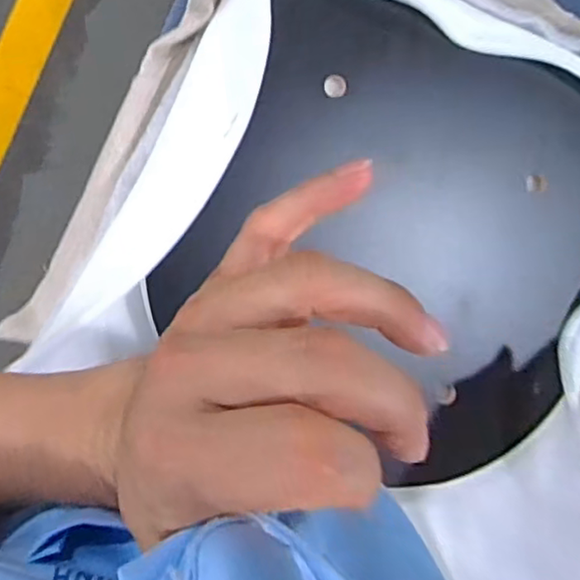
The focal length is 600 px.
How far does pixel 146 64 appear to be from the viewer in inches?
21.76

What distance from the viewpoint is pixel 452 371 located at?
2.099 ft

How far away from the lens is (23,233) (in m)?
1.290

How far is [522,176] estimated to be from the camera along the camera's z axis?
0.634 meters

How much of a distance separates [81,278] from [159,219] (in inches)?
3.53

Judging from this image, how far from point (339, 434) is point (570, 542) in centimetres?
55.7

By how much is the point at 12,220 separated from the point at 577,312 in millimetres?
1106

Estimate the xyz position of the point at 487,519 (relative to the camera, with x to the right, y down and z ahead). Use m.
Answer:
(0.180, 0.207, 0.671)

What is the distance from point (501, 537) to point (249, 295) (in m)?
0.552

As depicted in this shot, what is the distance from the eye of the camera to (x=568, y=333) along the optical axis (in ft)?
2.135

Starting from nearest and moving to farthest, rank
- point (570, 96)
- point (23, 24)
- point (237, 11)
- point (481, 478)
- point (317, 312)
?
1. point (317, 312)
2. point (237, 11)
3. point (570, 96)
4. point (481, 478)
5. point (23, 24)

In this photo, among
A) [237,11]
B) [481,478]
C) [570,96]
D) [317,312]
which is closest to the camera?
[317,312]

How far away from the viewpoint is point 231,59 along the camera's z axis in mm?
533

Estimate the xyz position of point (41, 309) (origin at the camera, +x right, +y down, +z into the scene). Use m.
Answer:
(-0.260, 0.020, 0.614)

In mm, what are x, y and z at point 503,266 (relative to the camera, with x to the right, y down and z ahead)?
(203, -30, 642)

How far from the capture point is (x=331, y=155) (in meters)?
0.587

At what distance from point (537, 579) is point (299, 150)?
44.2 cm

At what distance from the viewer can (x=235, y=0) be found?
1.680ft

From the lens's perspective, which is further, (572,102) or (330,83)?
(572,102)

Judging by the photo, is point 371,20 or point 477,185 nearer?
point 371,20

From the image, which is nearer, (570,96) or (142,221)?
(142,221)

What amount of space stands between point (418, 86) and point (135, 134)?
11.12 inches

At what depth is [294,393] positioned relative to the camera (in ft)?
0.596
